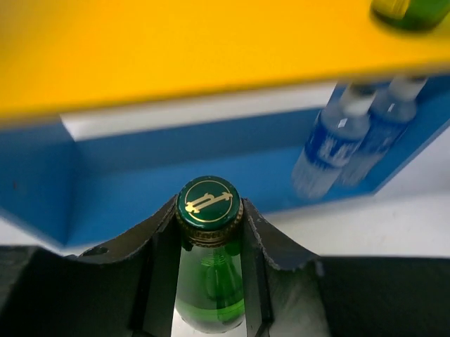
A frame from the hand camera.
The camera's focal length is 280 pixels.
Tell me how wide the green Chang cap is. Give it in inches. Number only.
1.1
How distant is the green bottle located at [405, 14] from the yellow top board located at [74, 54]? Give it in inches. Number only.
10.6
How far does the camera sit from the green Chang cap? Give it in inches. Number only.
4.8
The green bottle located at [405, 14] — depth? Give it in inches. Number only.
8.9
